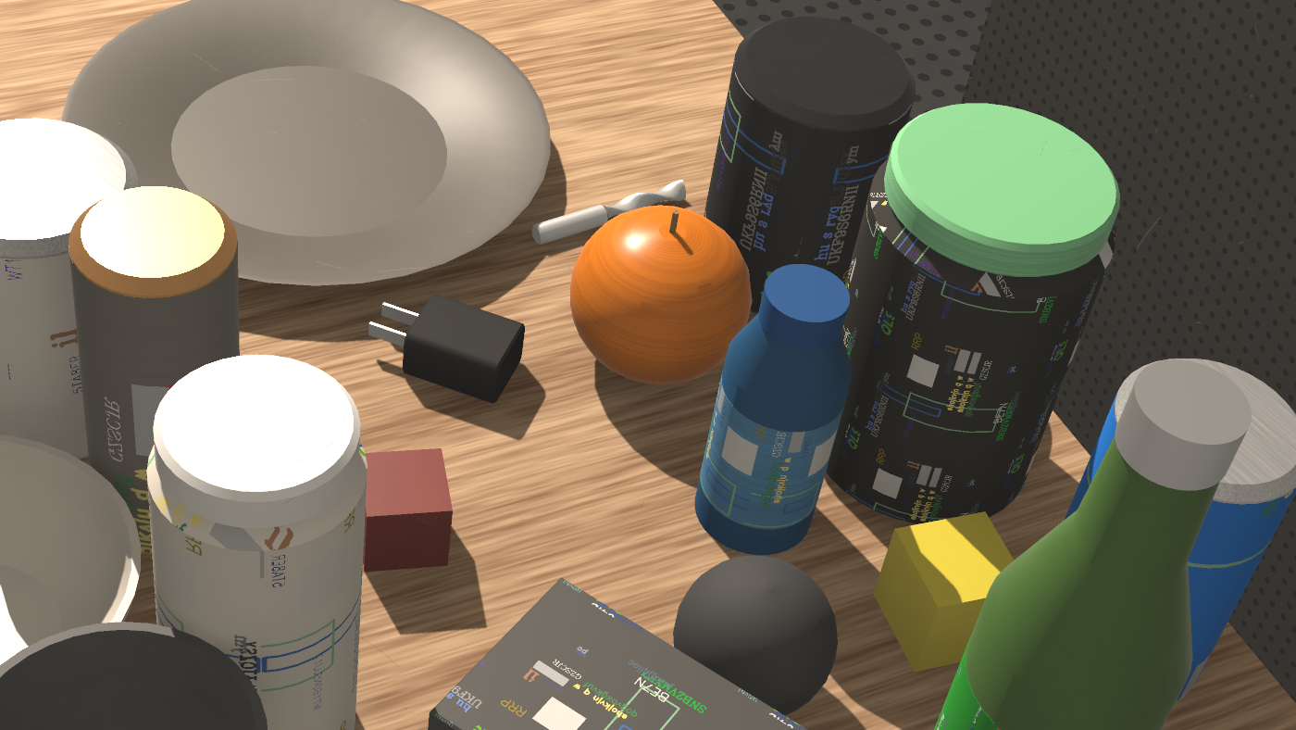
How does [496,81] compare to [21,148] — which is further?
[496,81]

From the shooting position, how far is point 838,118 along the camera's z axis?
2.543ft

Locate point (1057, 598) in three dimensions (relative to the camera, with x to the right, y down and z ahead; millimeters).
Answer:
(111, 63, 540)

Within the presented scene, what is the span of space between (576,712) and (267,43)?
44.3 cm

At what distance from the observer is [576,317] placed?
79.1 cm

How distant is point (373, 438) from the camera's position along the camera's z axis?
771mm

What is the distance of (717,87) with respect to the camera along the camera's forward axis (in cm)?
96.5

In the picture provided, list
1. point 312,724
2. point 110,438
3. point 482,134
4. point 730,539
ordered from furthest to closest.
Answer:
point 482,134, point 730,539, point 110,438, point 312,724

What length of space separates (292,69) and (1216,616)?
1.597 feet

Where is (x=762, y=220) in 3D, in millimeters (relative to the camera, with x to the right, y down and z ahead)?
(47, -59, 813)

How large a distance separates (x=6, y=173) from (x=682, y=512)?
0.905 feet

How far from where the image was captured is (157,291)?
2.053ft

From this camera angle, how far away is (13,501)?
0.70 metres

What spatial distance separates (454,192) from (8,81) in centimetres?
21.2

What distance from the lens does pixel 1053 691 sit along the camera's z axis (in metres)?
0.55

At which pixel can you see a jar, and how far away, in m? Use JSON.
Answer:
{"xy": [967, 308], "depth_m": 0.691}

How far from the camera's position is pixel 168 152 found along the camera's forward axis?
2.855 ft

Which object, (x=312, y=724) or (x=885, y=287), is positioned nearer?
(x=312, y=724)
